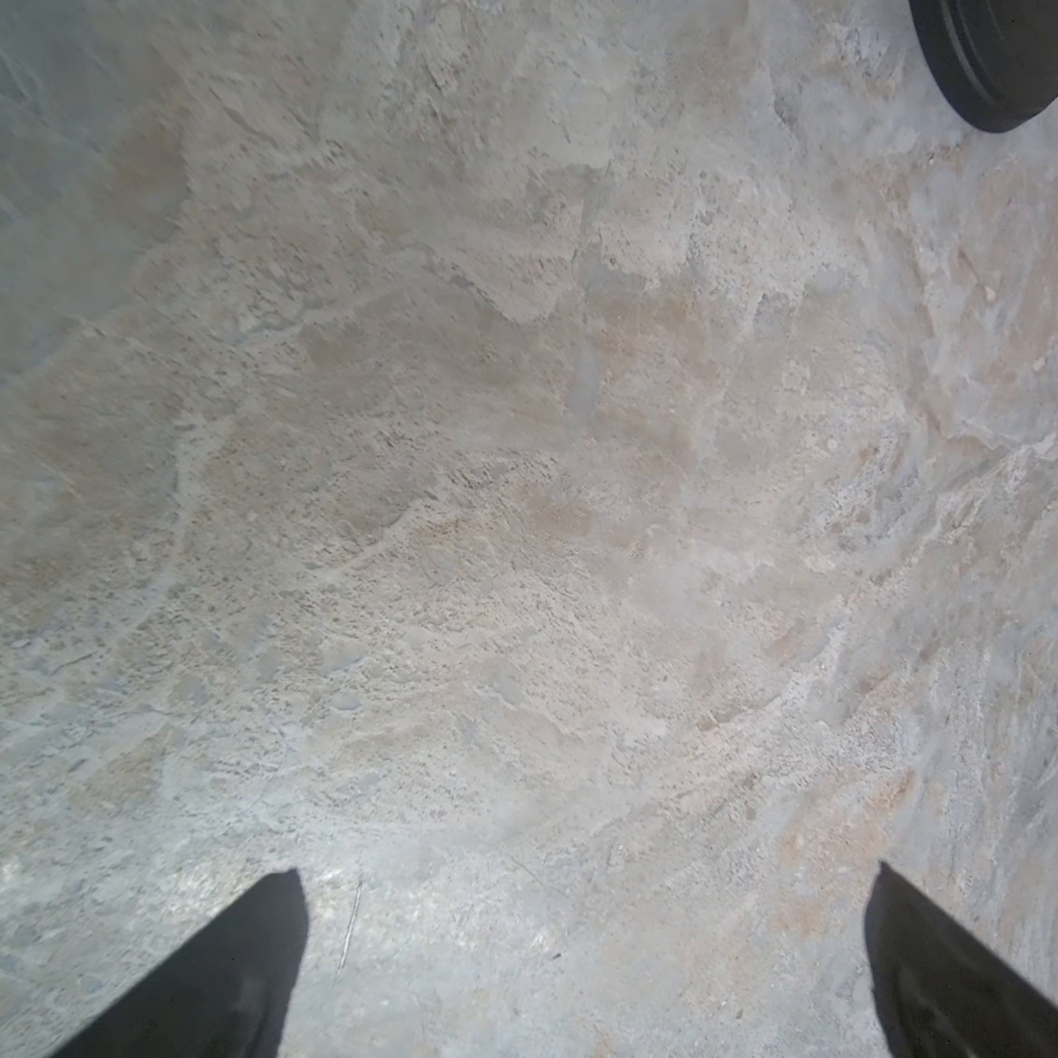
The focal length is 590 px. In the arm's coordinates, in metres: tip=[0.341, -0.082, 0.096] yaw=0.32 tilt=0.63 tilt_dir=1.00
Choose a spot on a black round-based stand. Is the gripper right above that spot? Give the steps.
Black round-based stand: pixel (1002, 49)
Where the gripper would land: (448, 716)
Offset right in the picture: about 0.218 m
Offset up in the picture: about 0.220 m
Picture right, in the arm's axes = (cos(yaw), sin(yaw)) = (cos(0.32), sin(0.32)) = (0.949, 0.315)
Picture up, in the arm's axes = (-sin(yaw), cos(yaw)) = (-0.315, 0.949)
Move = offset right * picture right + offset up * picture up = 0.218 * (0.949, 0.315) + 0.220 * (-0.315, 0.949) = (0.138, 0.277) m
Goal = tip + move = (0.341, -0.082) + (0.138, 0.277) = (0.479, 0.195) m
Distance to move = sqrt(0.138^2 + 0.277^2) = 0.309 m
Lined up (within 0.02 m)? 0.309 >= 0.02, so no
